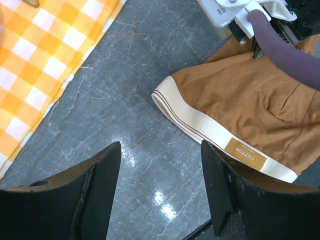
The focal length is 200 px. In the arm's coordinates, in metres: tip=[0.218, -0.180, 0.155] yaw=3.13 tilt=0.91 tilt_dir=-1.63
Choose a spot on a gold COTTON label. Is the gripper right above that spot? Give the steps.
Gold COTTON label: at (245, 154)
Where the gripper would land: (156, 135)
Gap right in the image ≈ 0.131 m
Gap up in the image ≈ -0.027 m
Image right, in the arm's axes = (cos(yaw), sin(yaw)) = (cos(3.13), sin(3.13)) = (-1.000, 0.012)
Image up, in the arm's axes = (-sin(yaw), cos(yaw)) = (-0.012, -1.000)
Move = gap right × image right + gap up × image up = 0.131 × (-1.000, 0.012) + (-0.027) × (-0.012, -1.000) = (-0.131, 0.029) m
New position = tip + move = (0.218, -0.180) + (-0.131, 0.029) = (0.087, -0.151) m
Distance to move = √((-0.131)² + 0.029²) = 0.134 m
Lined up (within 0.02 m)? 0.134 ≥ 0.02, so no
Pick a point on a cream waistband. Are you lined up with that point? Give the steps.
Cream waistband: at (200, 125)
Where the gripper would land: (156, 135)
Gap right in the image ≈ 0.064 m
Gap up in the image ≈ 0.016 m
Image right, in the arm's axes = (cos(yaw), sin(yaw)) = (cos(3.13), sin(3.13)) = (-1.000, 0.012)
Image up, in the arm's axes = (-sin(yaw), cos(yaw)) = (-0.012, -1.000)
Move = gap right × image right + gap up × image up = 0.064 × (-1.000, 0.012) + 0.016 × (-0.012, -1.000) = (-0.064, -0.015) m
New position = tip + move = (0.218, -0.180) + (-0.064, -0.015) = (0.154, -0.195) m
Distance to move = √((-0.064)² + (-0.015)²) = 0.066 m
Lined up (within 0.02 m)? 0.066 ≥ 0.02, so no
